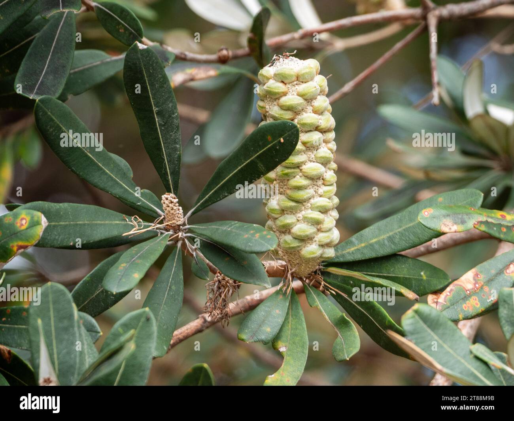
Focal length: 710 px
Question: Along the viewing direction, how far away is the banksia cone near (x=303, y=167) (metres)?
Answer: roughly 0.399 meters

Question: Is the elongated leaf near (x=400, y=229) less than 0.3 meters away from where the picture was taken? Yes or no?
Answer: no

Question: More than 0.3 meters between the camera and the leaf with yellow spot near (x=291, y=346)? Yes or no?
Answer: yes

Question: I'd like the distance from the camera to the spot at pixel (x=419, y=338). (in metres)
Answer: roughly 0.346 meters

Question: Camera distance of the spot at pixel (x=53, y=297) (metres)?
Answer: roughly 0.344 meters

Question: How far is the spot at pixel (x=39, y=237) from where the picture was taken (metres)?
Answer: roughly 0.357 meters

